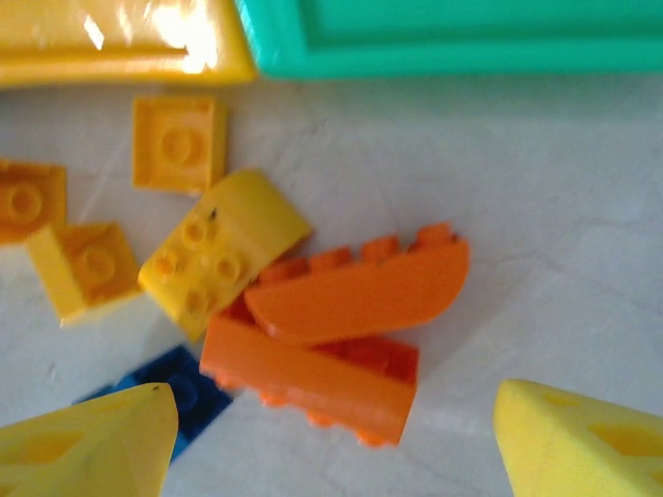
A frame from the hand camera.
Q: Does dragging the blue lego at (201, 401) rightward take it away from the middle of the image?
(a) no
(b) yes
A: (a)
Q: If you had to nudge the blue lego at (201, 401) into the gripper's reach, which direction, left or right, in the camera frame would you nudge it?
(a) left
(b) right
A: (b)
